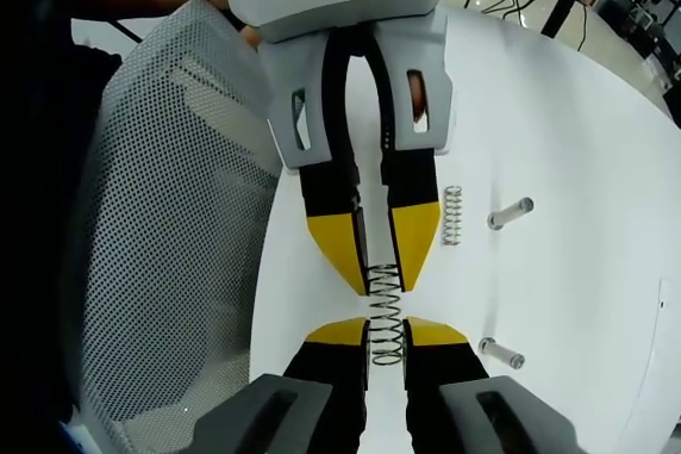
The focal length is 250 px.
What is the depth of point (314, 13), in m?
0.07
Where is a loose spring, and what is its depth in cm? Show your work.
Location: (453, 215)
Endpoints: (451, 186), (451, 246)
Span in pixels = 246 - 186 = 60 px
Actual span ≈ 5.5 cm
Depth = focal length × actual span / span in pixels = 250 × 5.5 / 60 = 22.9 cm
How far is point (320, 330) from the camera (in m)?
0.09
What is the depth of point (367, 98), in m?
0.26
